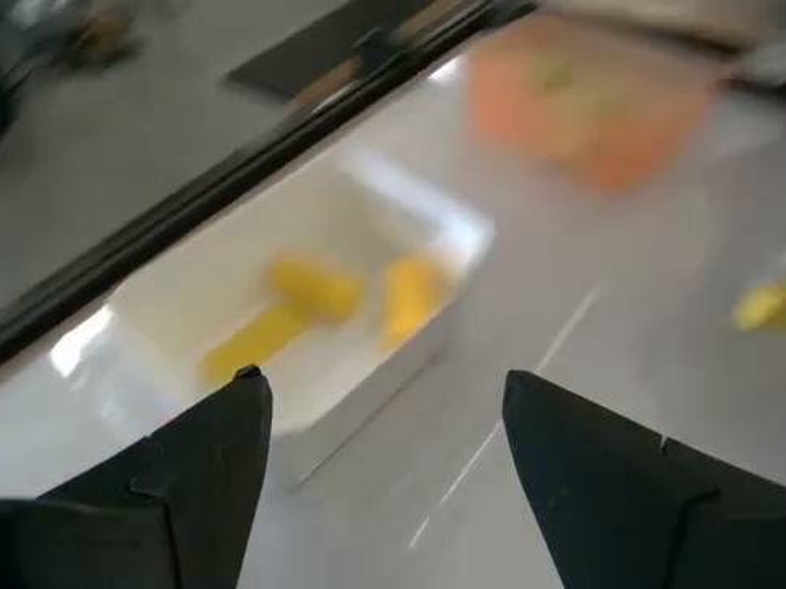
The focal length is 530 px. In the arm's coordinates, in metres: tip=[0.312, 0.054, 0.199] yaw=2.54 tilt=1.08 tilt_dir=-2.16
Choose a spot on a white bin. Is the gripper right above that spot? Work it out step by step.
White bin: pixel (341, 362)
Where the gripper would land: below the image
Gap right in the image: about -0.017 m
Gap up in the image: about 0.148 m
Image right, in the arm's axes = (cos(yaw), sin(yaw)) = (cos(2.54), sin(2.54)) = (-0.824, 0.566)
Image up, in the arm's axes = (-sin(yaw), cos(yaw)) = (-0.566, -0.824)
Move = gap right * image right + gap up * image up = -0.017 * (-0.824, 0.566) + 0.148 * (-0.566, -0.824) = (-0.070, -0.132) m
New position = tip + move = (0.312, 0.054) + (-0.070, -0.132) = (0.242, -0.078) m
Length of the move = sqrt((-0.070)^2 + (-0.132)^2) = 0.149 m
Lined up (within 0.02 m)? 0.149 >= 0.02, so no
